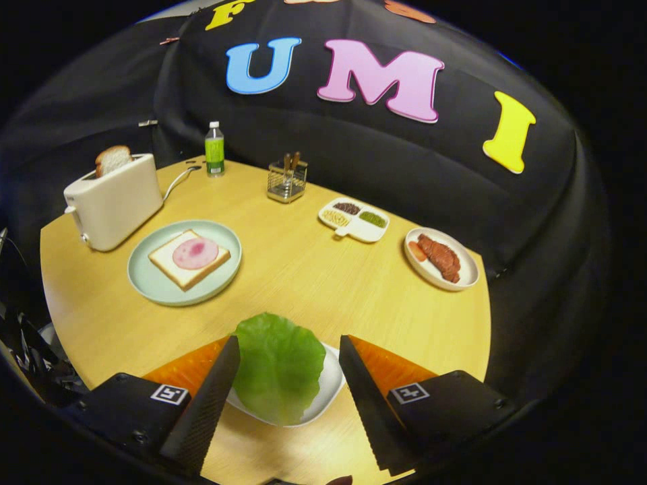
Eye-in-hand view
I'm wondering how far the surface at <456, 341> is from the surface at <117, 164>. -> about 72 centimetres
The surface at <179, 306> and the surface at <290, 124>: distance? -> about 67 centimetres
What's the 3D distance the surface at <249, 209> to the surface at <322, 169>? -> about 31 centimetres
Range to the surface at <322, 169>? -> about 69 centimetres
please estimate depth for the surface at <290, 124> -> about 63 centimetres
